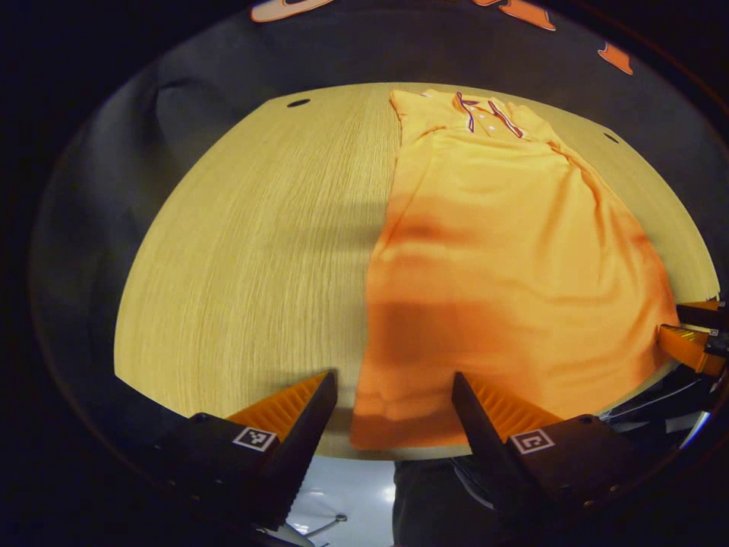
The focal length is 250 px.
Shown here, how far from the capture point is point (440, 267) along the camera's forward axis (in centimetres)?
16.5

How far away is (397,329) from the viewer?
0.151 meters

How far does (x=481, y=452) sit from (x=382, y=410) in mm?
72

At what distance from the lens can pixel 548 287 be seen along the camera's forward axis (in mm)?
147

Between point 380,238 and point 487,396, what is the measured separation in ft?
0.463

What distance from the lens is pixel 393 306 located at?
157 millimetres

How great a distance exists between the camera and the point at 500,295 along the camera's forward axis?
0.151m

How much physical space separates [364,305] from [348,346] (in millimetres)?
33

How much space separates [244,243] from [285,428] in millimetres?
173

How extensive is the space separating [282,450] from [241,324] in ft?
0.395

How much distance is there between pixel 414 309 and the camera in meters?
0.155

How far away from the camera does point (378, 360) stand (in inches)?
5.62

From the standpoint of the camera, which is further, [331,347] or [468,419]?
[331,347]

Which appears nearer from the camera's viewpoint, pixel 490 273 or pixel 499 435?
pixel 499 435

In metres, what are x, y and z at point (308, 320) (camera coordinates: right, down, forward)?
(-0.039, 0.036, 0.160)

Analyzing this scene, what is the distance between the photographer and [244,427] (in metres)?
0.071

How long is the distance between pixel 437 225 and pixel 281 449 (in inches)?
7.44

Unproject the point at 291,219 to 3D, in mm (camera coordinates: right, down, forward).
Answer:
(-65, -54, 204)

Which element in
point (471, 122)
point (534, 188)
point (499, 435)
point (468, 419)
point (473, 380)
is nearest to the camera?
point (499, 435)

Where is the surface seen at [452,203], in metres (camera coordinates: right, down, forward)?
(0.074, -0.069, 0.191)

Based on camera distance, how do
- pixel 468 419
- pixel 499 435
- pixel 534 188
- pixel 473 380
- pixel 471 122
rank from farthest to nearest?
pixel 471 122, pixel 534 188, pixel 473 380, pixel 468 419, pixel 499 435

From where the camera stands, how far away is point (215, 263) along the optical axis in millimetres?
193

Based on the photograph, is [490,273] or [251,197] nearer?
[490,273]
